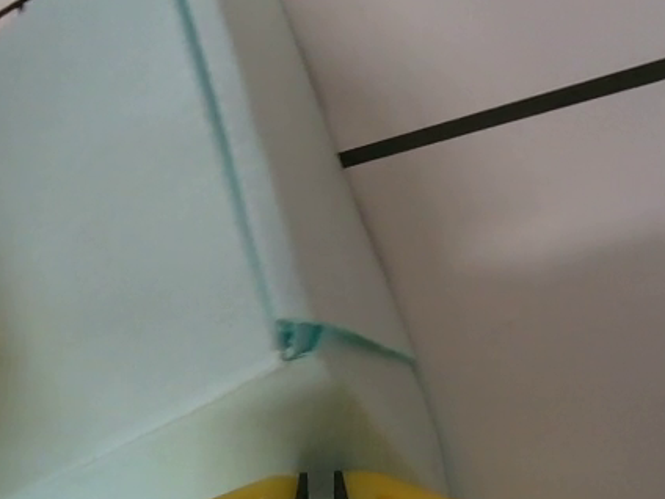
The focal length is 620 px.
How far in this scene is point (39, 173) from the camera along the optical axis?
0.120 metres

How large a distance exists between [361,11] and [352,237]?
5.7cm

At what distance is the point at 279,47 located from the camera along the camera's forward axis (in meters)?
0.136

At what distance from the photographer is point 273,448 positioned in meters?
0.093

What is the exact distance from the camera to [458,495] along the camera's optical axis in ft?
0.344

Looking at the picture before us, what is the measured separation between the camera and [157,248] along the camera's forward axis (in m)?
0.104

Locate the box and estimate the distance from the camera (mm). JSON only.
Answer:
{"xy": [90, 225], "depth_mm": 112}

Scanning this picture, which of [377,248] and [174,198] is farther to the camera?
[377,248]

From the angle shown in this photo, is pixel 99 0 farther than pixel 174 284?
Yes

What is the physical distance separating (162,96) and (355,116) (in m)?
0.044

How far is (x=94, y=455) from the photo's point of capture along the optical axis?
0.314 feet

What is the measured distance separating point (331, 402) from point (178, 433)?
0.087 ft

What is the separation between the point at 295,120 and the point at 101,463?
0.072 meters

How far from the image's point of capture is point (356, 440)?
91 millimetres

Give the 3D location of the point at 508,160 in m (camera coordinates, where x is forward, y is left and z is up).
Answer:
(0.117, -0.033, 0.016)

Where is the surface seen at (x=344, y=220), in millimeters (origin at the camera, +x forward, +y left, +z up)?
(120, -2, 5)

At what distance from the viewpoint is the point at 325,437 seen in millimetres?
91
